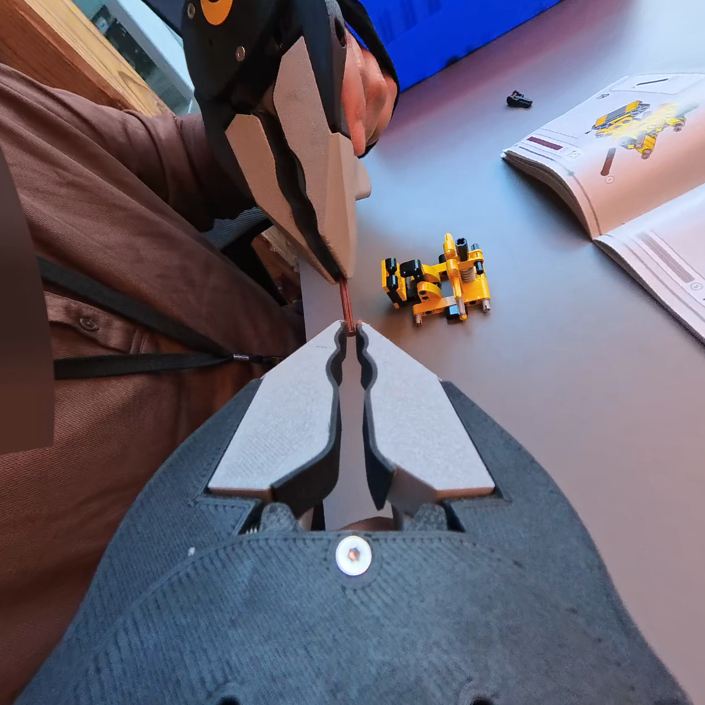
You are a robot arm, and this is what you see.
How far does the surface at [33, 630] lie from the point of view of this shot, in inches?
Somewhere near 6.6 inches.

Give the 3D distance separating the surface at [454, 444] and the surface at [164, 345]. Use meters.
~0.264 meters

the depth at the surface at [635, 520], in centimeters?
It's roughly 14.2 centimeters from the lens.

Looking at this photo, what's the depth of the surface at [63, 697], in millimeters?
Maybe 38 millimeters.

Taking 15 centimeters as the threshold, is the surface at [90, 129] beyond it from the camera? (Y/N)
Y

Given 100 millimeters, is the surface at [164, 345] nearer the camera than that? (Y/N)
N

